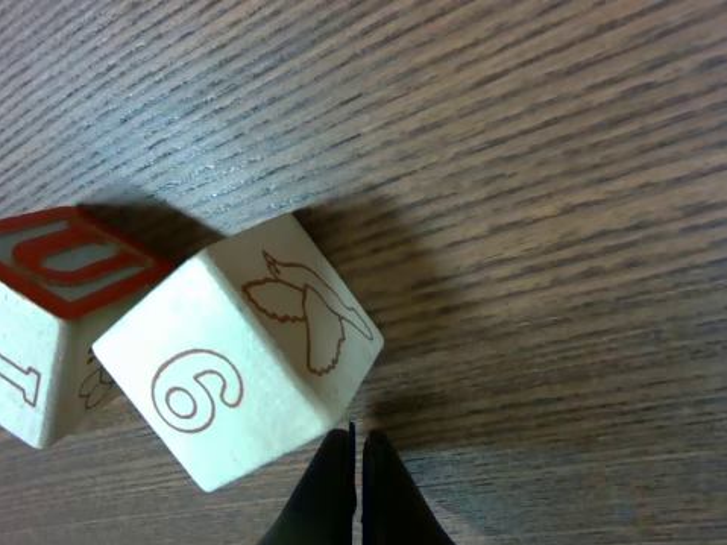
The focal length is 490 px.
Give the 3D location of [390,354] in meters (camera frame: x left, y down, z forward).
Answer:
(-0.005, 0.016, 0.094)

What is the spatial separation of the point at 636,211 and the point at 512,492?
5.7cm

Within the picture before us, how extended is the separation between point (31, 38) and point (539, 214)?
0.104 metres

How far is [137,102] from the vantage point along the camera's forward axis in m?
0.094

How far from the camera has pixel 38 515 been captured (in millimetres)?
146

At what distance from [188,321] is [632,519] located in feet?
0.282

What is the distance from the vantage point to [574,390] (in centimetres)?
8.6

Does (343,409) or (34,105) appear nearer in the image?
(343,409)

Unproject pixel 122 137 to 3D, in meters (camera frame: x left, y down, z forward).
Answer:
(0.048, -0.027, 0.098)

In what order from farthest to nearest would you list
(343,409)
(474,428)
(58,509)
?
(58,509) > (474,428) > (343,409)

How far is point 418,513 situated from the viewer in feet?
0.204

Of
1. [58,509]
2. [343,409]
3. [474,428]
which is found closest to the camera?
[343,409]

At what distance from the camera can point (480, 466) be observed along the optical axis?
3.78 inches

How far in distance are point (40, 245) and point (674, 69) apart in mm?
107

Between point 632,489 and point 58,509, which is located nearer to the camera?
point 632,489

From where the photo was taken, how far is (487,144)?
0.078m

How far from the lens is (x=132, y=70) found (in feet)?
0.303

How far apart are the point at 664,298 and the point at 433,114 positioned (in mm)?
46

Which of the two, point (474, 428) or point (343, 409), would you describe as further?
point (474, 428)

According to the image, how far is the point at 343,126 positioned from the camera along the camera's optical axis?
0.084 m

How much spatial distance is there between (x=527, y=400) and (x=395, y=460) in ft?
0.092

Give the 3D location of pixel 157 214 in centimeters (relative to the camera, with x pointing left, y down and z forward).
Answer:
(4.2, -1.2, 10.1)

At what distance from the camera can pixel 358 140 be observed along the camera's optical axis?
84 millimetres
